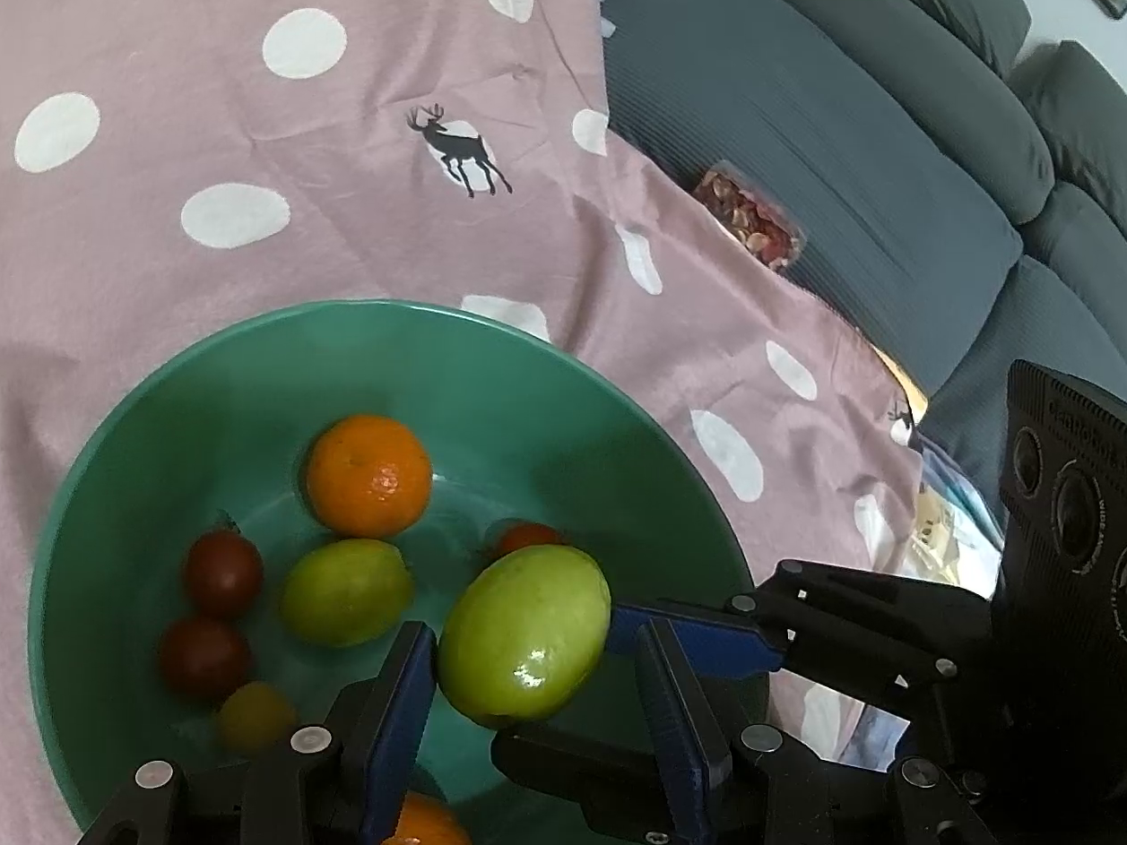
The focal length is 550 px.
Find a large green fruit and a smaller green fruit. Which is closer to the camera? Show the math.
Large green fruit: at (524, 634), depth ≈ 10.9 cm
Smaller green fruit: at (348, 592), depth ≈ 16.4 cm
Comparison: 10.9 < 16.4
Closer to the camera: large green fruit
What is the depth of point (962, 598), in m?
0.130
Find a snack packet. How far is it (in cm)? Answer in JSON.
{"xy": [751, 225], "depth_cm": 47.1}
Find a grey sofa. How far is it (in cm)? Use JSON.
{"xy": [859, 131], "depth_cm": 47.5}
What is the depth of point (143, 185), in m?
0.237
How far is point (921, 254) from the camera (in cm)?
48.9
